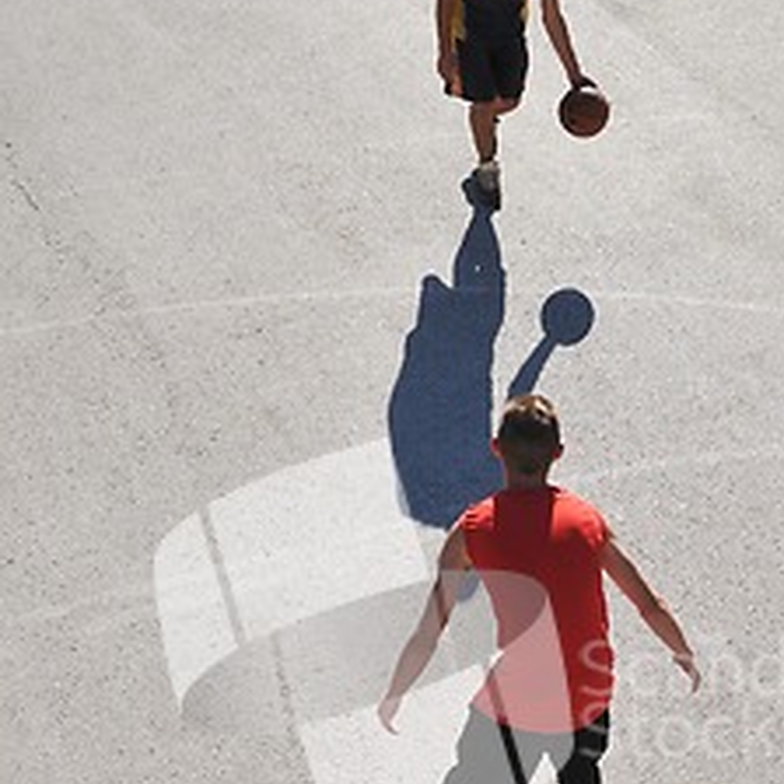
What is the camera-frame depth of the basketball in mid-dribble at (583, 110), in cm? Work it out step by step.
Opposite edges: (585, 82), (585, 139)
Physical size across the view ≈ 28.5 cm
Apparent size = 139 − 82 = 57 px
Focal length ≈ 2080 px
Distance = focal length × physical size ÷ apparent size = 2080 × 28.5 ÷ 57 = 1040.0 cm
